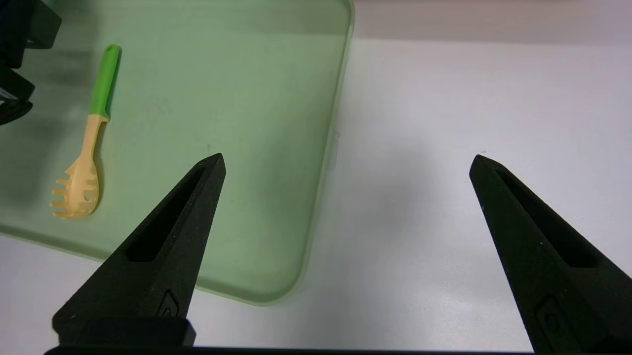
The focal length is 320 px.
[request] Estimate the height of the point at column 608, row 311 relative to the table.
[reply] about 6.5 inches
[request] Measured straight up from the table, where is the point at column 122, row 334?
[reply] about 7.5 inches
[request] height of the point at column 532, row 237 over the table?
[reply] about 5.9 inches
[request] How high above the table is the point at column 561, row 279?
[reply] about 6.3 inches
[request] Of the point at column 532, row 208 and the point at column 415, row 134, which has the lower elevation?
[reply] the point at column 415, row 134
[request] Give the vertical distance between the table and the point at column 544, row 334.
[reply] about 5.9 inches
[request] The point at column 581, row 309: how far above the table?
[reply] about 6.5 inches
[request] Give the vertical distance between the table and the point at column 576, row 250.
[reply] about 6.0 inches
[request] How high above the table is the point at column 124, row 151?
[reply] about 0.0 inches
